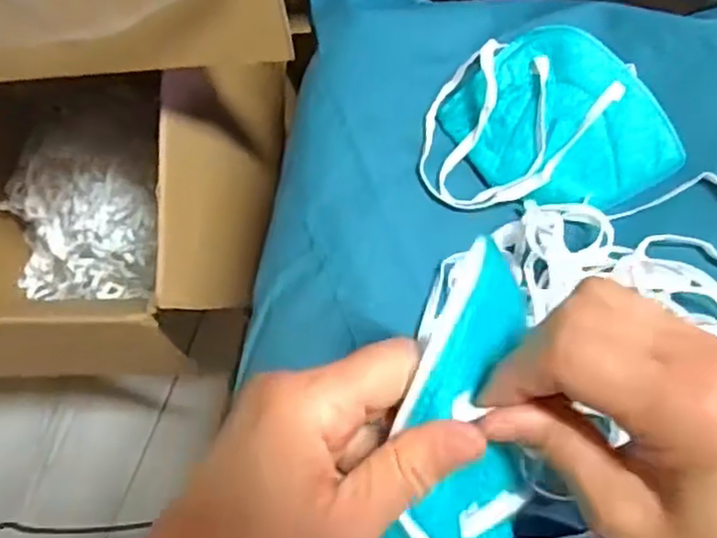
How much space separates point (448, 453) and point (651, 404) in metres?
0.067

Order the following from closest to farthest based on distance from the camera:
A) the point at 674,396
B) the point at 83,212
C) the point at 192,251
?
the point at 674,396, the point at 192,251, the point at 83,212

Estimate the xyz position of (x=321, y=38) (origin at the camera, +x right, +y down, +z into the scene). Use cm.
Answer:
(-2.3, -14.9, 45.5)

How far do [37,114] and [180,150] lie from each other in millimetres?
386

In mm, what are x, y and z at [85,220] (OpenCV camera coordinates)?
(-292, -54, 813)

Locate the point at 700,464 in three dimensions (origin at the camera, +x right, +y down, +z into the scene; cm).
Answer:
(10.5, 6.0, 20.9)

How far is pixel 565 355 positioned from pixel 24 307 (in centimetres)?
90.1

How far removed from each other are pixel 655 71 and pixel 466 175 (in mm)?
132

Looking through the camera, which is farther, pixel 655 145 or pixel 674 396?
pixel 655 145

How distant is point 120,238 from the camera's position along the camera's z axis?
2.720ft

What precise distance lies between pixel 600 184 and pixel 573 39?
0.289 feet

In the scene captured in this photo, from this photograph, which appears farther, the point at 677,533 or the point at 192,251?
the point at 192,251

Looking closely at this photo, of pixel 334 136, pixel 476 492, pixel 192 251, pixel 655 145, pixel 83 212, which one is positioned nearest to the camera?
pixel 476 492

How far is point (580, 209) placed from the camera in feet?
1.296

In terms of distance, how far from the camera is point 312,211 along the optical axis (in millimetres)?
429

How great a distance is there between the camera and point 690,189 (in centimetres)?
38.2

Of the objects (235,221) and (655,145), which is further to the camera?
(235,221)

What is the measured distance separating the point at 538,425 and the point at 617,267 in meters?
0.159

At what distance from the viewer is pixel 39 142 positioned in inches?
36.26

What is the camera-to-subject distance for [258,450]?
233mm

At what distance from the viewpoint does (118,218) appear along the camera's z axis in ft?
2.681

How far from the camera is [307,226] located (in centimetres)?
42.9

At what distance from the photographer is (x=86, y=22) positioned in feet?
1.708
